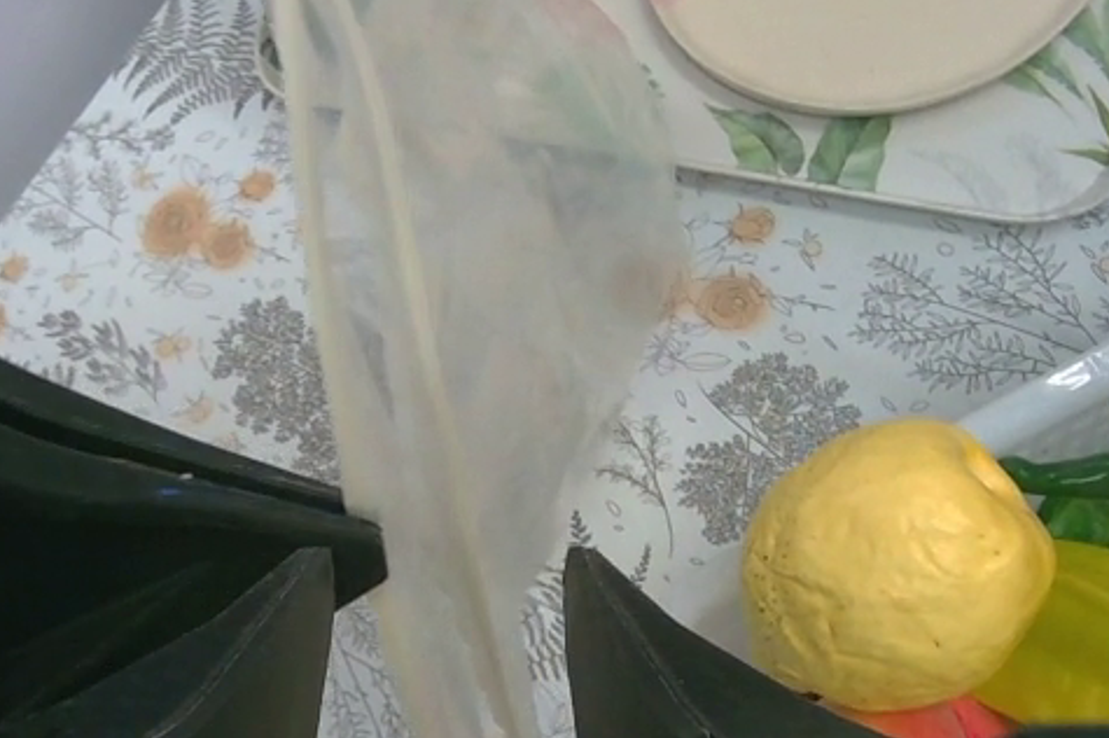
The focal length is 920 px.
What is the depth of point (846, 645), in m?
0.228
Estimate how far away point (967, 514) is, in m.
0.216
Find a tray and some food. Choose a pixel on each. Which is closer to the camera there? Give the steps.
Tray: at (1042, 145), depth: about 39.5 cm
Food: at (897, 554), depth: about 21.8 cm
Compare the depths: 21.8 < 39.5
Answer: food
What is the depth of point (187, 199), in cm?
54.0
